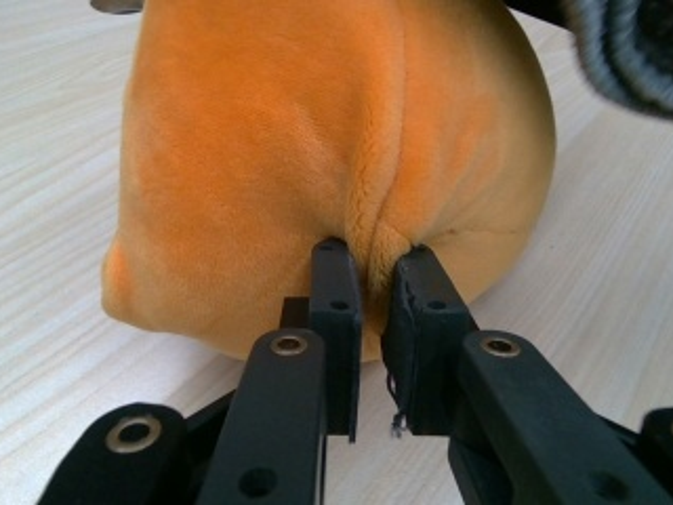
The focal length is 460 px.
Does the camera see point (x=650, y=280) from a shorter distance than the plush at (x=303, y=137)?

nope

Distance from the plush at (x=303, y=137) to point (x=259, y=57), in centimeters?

2.1 centimeters

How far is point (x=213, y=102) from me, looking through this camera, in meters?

Roughly 0.115 meters from the viewpoint.

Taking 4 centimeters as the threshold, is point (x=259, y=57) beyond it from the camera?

yep

